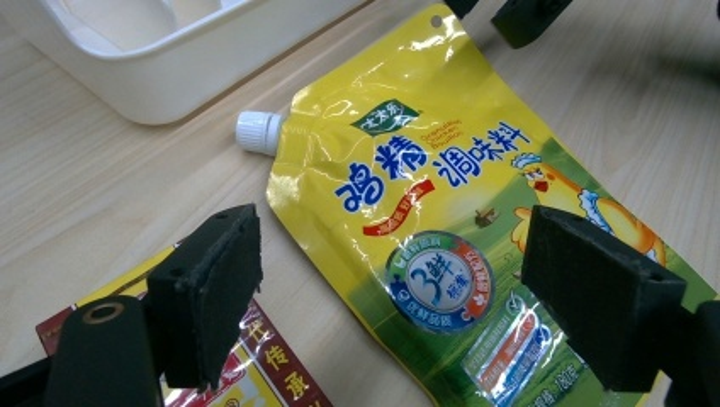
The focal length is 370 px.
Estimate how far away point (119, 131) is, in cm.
19.0
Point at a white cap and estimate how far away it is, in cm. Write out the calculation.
Pixel: (258, 124)
Opposite edges: (236, 126), (277, 135)
Size in the image = sqrt((277 - 236)^2 + (135 - 126)^2) = 42 px
Actual size ≈ 2.0 cm
Depth = focal length * actual size / size in the image = 370 * 2.0 / 42 = 17.6 cm
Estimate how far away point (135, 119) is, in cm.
18.0
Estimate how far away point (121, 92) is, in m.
0.162
